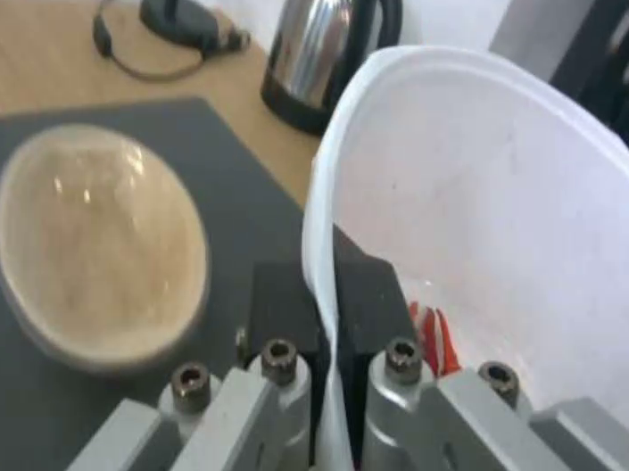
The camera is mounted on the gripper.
For this image, is the spot at 2,231 less than 40 centimeters away from the camera?
Answer: yes
What distance separates the spot at 96,361 from the camera?
Answer: around 25.6 centimeters
Which is nearer to us in this shot, the spot at 168,309 or the spot at 28,421?
Answer: the spot at 28,421
